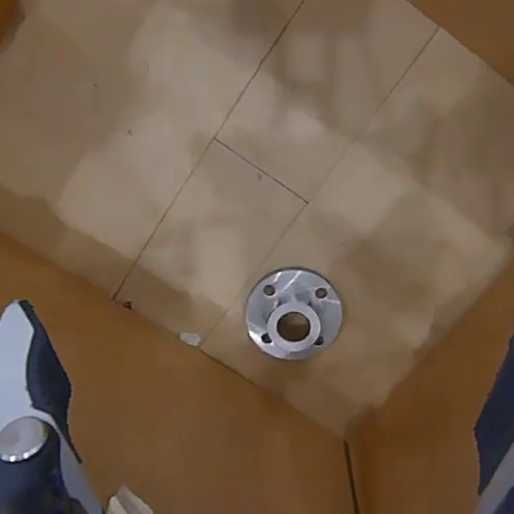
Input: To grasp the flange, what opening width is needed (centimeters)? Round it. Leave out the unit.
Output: 6
